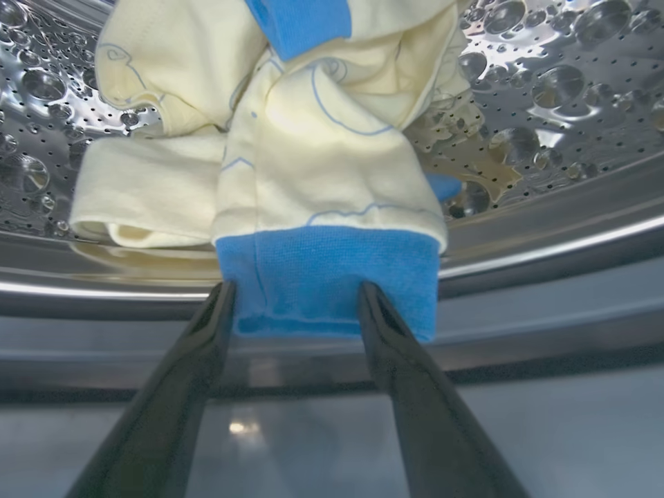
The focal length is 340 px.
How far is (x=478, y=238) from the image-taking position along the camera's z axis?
121mm

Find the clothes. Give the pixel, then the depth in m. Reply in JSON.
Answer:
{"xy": [299, 153], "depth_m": 0.126}

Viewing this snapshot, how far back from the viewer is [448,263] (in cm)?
11.6

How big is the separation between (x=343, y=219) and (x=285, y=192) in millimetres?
24

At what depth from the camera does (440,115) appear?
24.5 cm

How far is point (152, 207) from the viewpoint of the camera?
0.409ft

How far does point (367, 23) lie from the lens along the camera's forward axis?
143 millimetres

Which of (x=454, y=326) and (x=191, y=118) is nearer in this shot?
(x=454, y=326)

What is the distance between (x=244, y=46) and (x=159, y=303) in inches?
4.55

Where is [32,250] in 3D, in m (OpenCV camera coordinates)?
(-0.106, 0.001, 0.108)

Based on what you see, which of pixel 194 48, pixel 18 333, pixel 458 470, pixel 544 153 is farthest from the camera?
pixel 544 153

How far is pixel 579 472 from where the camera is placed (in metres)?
0.076

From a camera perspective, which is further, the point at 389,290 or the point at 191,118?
the point at 191,118

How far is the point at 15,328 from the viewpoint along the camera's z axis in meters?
0.090

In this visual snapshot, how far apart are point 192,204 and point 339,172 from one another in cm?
5.9

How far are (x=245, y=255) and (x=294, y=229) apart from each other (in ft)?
0.062

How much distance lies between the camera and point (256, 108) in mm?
132

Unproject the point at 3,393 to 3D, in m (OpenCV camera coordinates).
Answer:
(-0.088, 0.039, 0.080)
